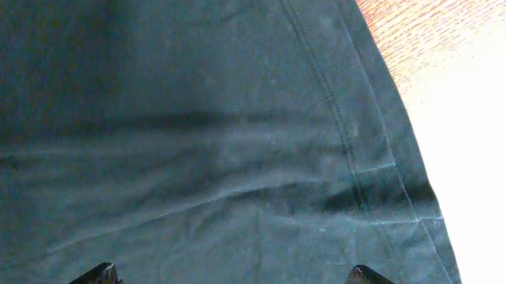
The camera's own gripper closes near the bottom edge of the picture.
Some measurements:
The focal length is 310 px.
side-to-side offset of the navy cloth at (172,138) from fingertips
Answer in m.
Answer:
Just about 0.041 metres to the left.
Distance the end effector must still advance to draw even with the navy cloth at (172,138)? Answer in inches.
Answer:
4.9 inches more.
